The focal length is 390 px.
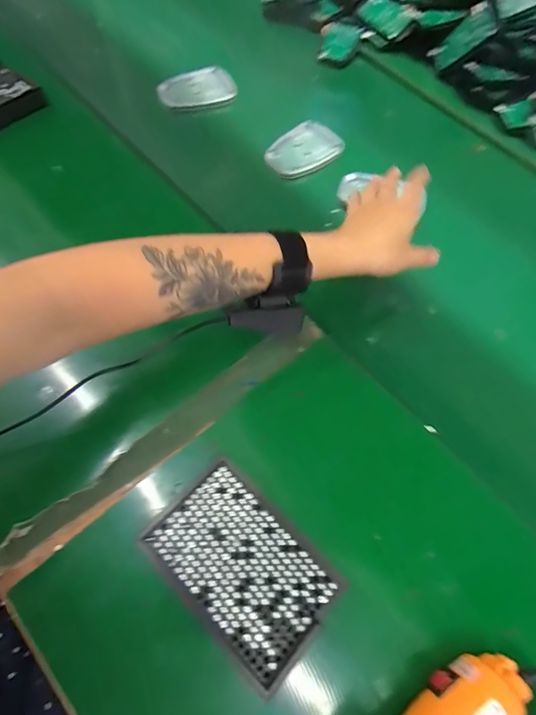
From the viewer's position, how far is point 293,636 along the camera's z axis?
27.0 centimetres

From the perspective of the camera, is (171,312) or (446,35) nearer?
(171,312)

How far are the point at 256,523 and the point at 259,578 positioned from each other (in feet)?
0.12

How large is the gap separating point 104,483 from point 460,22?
0.76m

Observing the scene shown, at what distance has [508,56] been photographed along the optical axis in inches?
21.84

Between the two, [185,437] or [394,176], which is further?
[394,176]

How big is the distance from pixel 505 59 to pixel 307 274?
1.777 feet

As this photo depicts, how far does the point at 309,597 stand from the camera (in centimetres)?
28.2

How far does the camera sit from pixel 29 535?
29.3 centimetres

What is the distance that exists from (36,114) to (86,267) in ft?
1.40

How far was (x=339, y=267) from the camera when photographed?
315mm

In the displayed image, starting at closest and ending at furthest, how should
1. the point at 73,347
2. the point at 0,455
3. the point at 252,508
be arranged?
the point at 73,347, the point at 252,508, the point at 0,455

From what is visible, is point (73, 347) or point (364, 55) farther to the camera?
point (364, 55)

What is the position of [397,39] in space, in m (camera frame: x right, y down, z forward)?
(0.206, -0.504, 0.613)

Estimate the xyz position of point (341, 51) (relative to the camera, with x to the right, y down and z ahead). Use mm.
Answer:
(115, -480, 606)

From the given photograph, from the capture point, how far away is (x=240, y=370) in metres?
0.38

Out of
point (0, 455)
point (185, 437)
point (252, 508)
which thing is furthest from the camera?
point (0, 455)

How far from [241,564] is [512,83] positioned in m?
0.71

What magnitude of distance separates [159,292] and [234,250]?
6.2 cm

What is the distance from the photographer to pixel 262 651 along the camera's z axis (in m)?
0.27

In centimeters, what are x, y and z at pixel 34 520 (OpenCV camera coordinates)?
(-18.0, 12.5, 29.7)

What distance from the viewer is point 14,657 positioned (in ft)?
1.22

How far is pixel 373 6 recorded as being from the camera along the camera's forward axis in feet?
2.05
